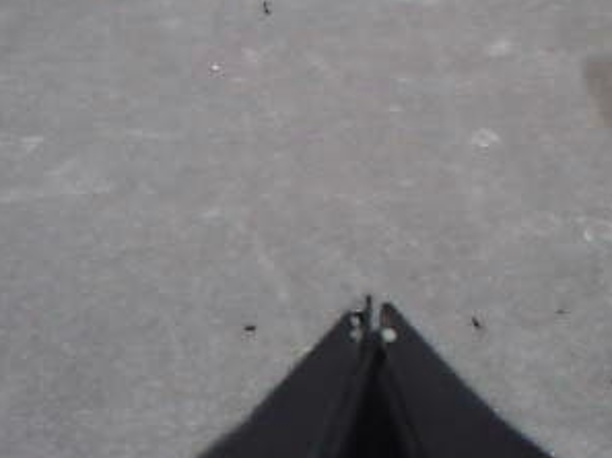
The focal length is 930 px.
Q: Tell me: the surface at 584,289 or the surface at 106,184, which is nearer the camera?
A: The surface at 584,289 sits closer.
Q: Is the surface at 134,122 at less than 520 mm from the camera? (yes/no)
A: Yes.
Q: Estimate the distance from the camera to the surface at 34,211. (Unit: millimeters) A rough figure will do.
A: 359 mm from the camera.
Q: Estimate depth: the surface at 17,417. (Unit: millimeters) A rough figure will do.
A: It's 282 mm away.
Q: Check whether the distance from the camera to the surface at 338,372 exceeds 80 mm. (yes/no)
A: Yes.
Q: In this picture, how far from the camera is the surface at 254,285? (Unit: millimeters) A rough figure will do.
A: It's about 319 mm away.
